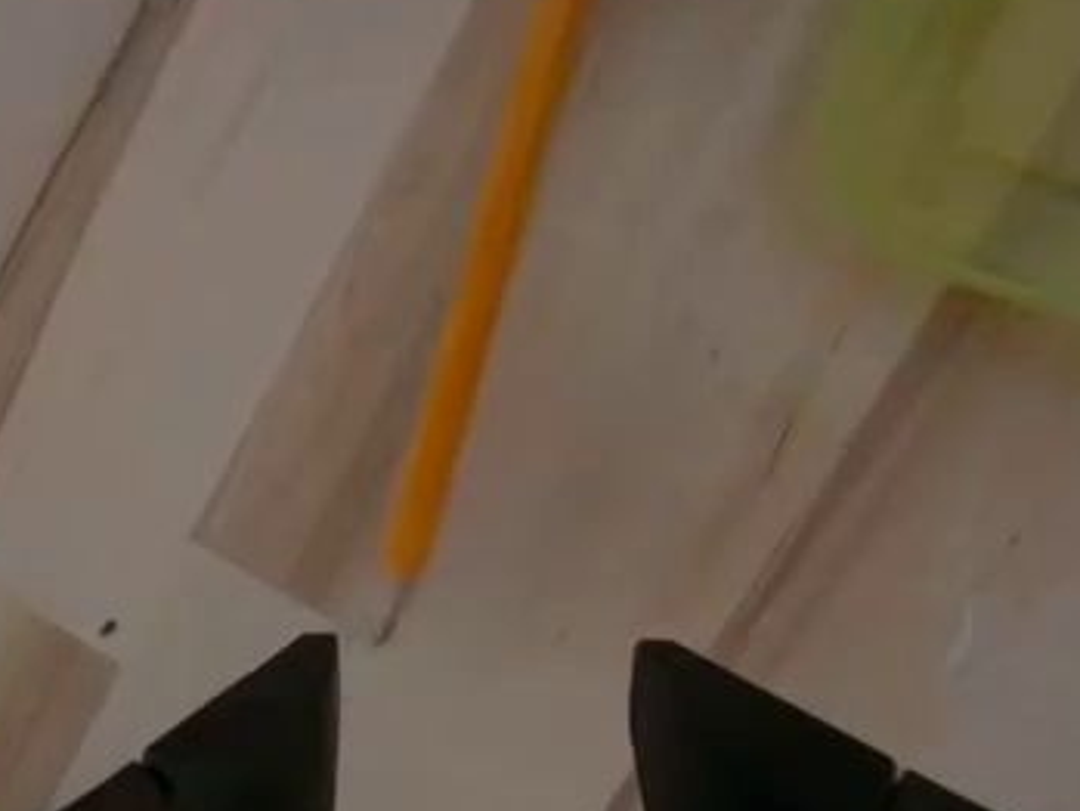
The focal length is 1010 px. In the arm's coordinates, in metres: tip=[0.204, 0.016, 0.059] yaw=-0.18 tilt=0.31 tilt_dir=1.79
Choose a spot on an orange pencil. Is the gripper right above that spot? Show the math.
Orange pencil: at (413, 543)
Going straight down, the gripper lands at: (515, 600)
Error right in the picture ~ -0.018 m
Error up in the picture ~ 0.010 m
Picture right, in the arm's axes = (cos(yaw), sin(yaw)) = (cos(-0.18), sin(-0.18)) = (0.984, -0.179)
Picture up, in the arm's axes = (-sin(yaw), cos(yaw)) = (0.179, 0.984)
Move = error right * picture right + error up * picture up = -0.018 * (0.984, -0.179) + 0.010 * (0.179, 0.984) = (-0.016, 0.013) m
Goal = tip + move = (0.204, 0.016) + (-0.016, 0.013) = (0.188, 0.029) m
Distance to move = sqrt((-0.016)**2 + 0.013**2) = 0.021 m
Lined up (within 0.02 m)? 0.021 >= 0.02, so no
